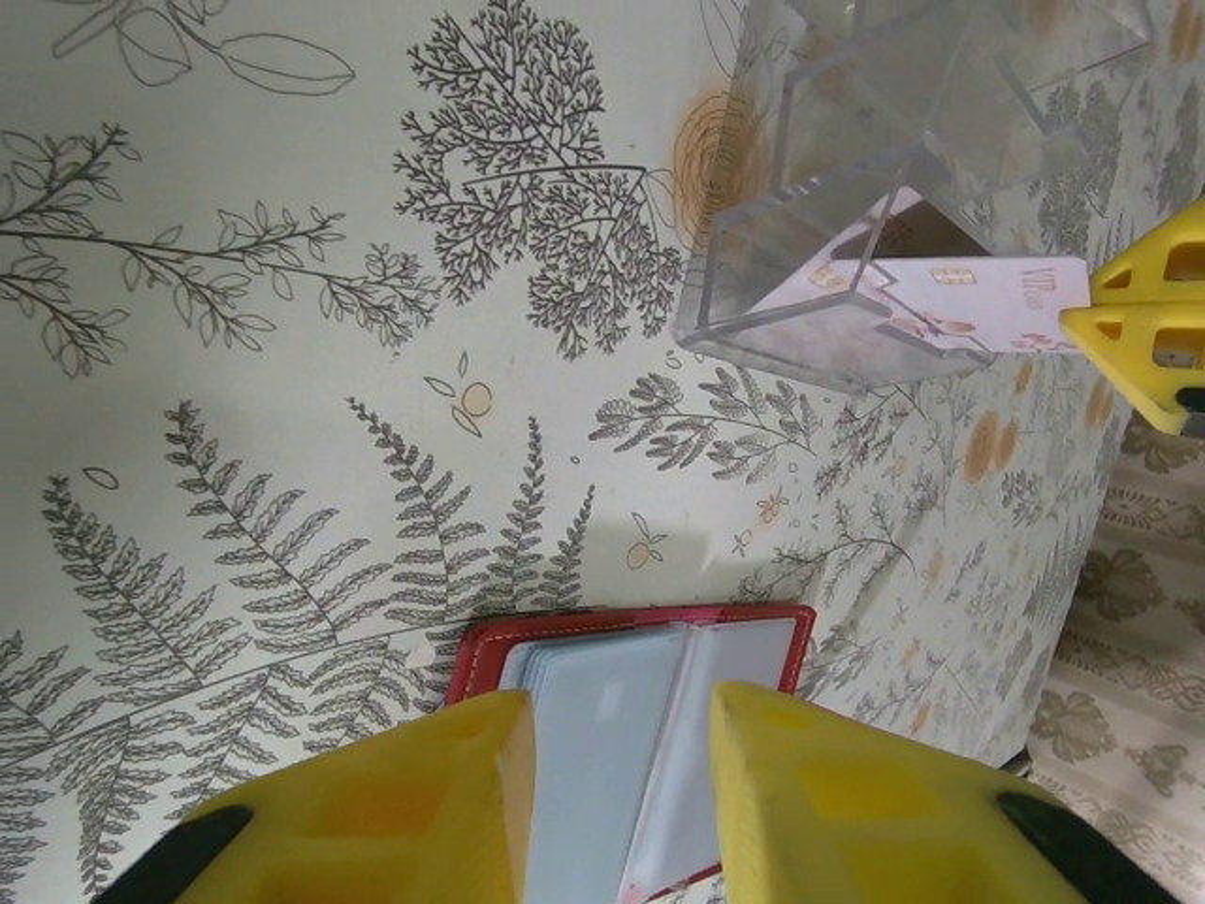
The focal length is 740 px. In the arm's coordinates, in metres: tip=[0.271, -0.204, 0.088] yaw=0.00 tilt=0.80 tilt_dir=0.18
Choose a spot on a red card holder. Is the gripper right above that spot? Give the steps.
Red card holder: at (486, 645)
Going straight down, the gripper lands at: (352, 550)
Gap right in the picture: about 0.025 m
Gap up in the picture: about -0.030 m
Picture right, in the arm's axes = (cos(yaw), sin(yaw)) = (cos(0.00), sin(0.00)) = (1.000, 0.000)
Picture up, in the arm's axes = (-sin(yaw), cos(yaw)) = (0.000, 1.000)
Move = gap right * picture right + gap up * picture up = 0.025 * (1.000, 0.000) + (-0.030) * (0.000, 1.000) = (0.025, -0.030) m
Goal = tip + move = (0.271, -0.204) + (0.025, -0.030) = (0.296, -0.234) m
Distance to move = sqrt(0.025^2 + (-0.030)^2) = 0.039 m
Lined up (within 0.02 m)? 0.039 >= 0.02, so no
